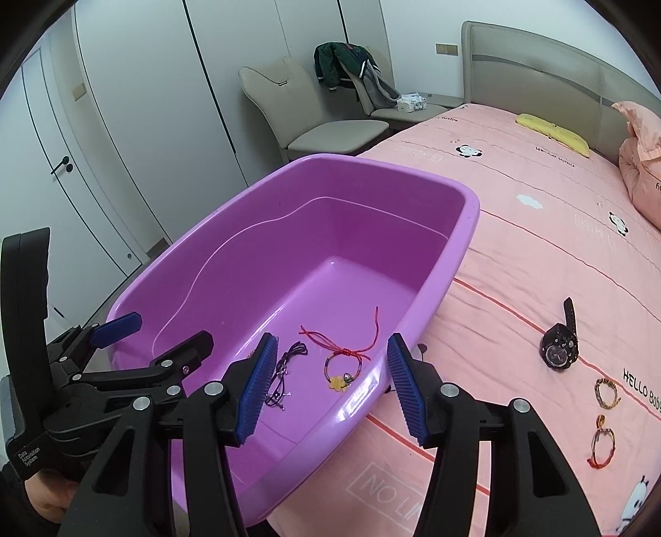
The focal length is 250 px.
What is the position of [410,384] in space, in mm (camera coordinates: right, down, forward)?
(29, 38, 86)

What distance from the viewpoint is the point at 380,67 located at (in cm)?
113.7

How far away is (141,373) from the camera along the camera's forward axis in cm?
9.8

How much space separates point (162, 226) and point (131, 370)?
123.0 cm

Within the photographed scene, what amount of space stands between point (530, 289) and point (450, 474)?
424 millimetres

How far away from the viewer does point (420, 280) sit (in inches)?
13.53

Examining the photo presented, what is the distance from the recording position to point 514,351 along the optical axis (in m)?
0.279

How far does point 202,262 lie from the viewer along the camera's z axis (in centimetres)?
27.3

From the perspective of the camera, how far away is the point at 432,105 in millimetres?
1193

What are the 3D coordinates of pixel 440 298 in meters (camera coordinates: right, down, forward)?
(0.069, 0.011, 0.152)

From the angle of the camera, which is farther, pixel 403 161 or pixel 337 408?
pixel 403 161

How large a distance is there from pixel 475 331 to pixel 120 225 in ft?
6.273

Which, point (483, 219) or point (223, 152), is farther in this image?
point (223, 152)

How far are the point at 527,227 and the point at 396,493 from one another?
553mm

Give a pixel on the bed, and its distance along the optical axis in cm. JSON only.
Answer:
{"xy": [517, 264], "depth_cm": 37.3}

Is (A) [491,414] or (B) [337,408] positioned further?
(B) [337,408]

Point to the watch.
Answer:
[559,350]

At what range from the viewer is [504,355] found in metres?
0.280

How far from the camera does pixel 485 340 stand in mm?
301
